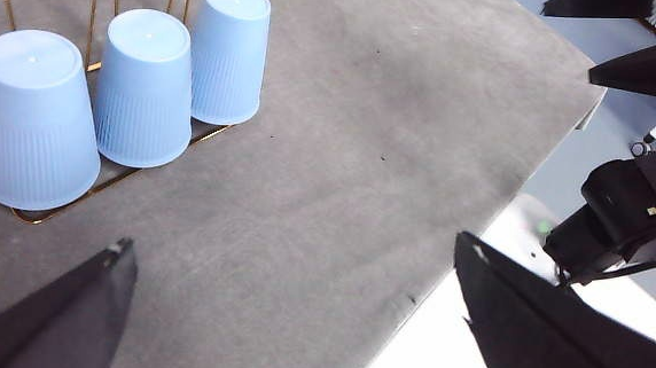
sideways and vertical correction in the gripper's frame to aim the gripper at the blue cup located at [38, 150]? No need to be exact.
To line the gripper up with the blue cup located at [38, 150] in its own frame, it should move 17 cm to the left and 6 cm down.

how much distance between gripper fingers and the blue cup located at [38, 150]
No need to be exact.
Around 28 cm to the blue cup located at [38, 150].

